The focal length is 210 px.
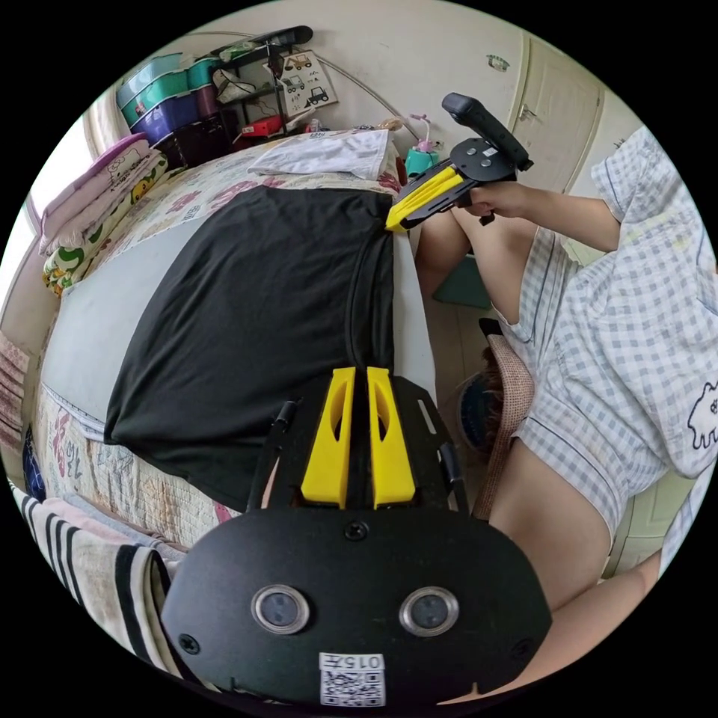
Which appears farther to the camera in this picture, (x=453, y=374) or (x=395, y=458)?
(x=453, y=374)

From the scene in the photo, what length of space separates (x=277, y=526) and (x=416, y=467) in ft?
0.163

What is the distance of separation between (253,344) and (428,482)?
0.229 m

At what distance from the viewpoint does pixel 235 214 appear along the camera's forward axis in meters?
0.320

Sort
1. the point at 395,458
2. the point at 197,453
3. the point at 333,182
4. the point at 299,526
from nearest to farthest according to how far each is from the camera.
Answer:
the point at 299,526 < the point at 395,458 < the point at 197,453 < the point at 333,182

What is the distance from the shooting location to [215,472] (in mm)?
180

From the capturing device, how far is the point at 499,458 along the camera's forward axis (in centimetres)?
37.7

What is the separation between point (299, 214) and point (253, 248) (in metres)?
0.111

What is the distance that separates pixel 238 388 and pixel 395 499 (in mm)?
206

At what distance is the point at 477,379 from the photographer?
65.0 centimetres

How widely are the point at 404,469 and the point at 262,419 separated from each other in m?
0.173

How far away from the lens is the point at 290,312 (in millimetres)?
242

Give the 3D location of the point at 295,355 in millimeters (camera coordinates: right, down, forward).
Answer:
(-71, -11, 224)

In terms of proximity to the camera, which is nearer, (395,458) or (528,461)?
(395,458)

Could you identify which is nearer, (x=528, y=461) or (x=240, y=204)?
(x=528, y=461)

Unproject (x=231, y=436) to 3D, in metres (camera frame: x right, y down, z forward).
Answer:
(-0.137, 0.074, 0.190)

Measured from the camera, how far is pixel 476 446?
1.931 feet

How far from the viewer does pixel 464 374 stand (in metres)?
0.797

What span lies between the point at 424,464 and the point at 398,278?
263mm

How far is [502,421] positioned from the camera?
0.383 m

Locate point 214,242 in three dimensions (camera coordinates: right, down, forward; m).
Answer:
(-0.265, -0.224, 0.286)

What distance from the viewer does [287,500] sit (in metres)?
0.057

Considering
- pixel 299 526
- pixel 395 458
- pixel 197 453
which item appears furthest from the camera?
pixel 197 453
